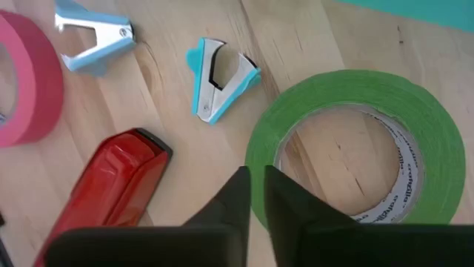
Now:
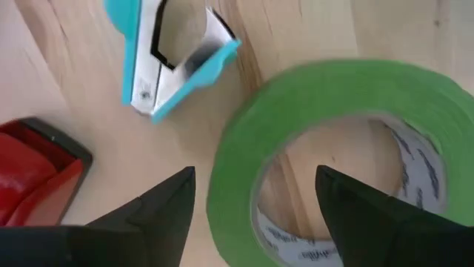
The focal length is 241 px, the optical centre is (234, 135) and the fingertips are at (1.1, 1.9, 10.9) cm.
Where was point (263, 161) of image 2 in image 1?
[280, 142]
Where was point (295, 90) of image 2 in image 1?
[296, 95]
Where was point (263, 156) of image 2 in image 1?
[279, 139]
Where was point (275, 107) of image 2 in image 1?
[285, 107]
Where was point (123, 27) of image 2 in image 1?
[193, 68]
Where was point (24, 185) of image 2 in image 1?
[139, 162]
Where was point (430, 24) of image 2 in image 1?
[397, 43]
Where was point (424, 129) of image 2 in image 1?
[391, 113]
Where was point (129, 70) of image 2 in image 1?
[196, 93]
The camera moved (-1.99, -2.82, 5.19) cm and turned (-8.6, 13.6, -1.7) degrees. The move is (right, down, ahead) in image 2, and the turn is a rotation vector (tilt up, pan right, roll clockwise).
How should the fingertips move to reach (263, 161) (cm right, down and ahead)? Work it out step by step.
In image 1: (280, 142)
Lens distortion: small
Corrected for the turn = (280, 142) rotated by (8.6, -13.6, 1.7) degrees = (223, 106)
Shift in y = 106 − 161 = -55 px
Pixels from centre = 106 − 135 = -29 px
Depth = (focal length × move down − pixels from centre × move ahead) / shift = (241 × (-2.82) − (-29) × 5.19) / (-55) = (-679.62 − (-150.51)) / (-55) = -529.11 / (-55) = 9.6 cm
Right of the camera = (x − centre x) × depth / focal length = (263 − 234) × 9.6 / 241 = 1.2 cm
Down from the camera = (y − centre y) × depth / focal length = (161 − 135) × 9.6 / 241 = 1.0 cm
From the fingertips = (right, down, depth) − fingertips = (1.2, 1.0, 9.6) − (1.1, 1.9, 10.9) = (0.1, -0.9, -1.3) cm
Is that point where the fingertips would close? maybe
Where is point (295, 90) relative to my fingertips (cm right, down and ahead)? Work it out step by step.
In image 1: (296, 95)
Lens distortion: small
Corrected for the turn = (296, 95) rotated by (8.6, -13.6, 1.7) degrees = (240, 59)
Shift in x = 240 − 295 = -55 px
Pixels from centre = 240 − 234 = 6 px
Depth = (focal length × move right − pixels from centre × move ahead) / shift = (241 × (-1.99) − 6 × 5.19) / (-55) = (-479.59 − 31.14) / (-55) = -510.73 / (-55) = 9.3 cm
Right of the camera = (x − centre x) × depth / focal length = (295 − 234) × 9.3 / 241 = 2.4 cm
Down from the camera = (y − centre y) × depth / focal length = (90 − 135) × 9.3 / 241 = -1.7 cm
From the fingertips = (right, down, depth) − fingertips = (2.4, -1.7, 9.3) − (1.1, 1.9, 10.9) = (1.3, -3.6, -1.6) cm
Is that point where the fingertips would close? no
